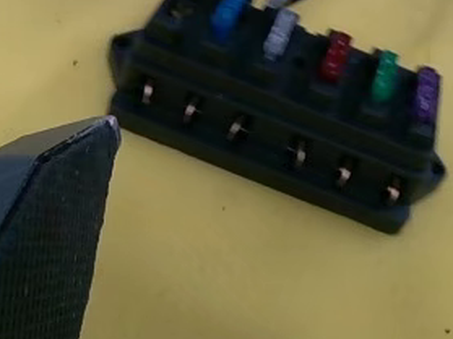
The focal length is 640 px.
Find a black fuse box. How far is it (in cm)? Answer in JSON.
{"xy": [312, 137], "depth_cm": 18.9}
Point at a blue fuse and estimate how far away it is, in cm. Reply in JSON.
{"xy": [226, 17], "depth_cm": 19.3}
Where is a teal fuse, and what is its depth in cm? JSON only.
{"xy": [383, 81], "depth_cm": 19.7}
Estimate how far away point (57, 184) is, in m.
0.078
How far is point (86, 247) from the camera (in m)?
0.089
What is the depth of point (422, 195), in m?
0.206
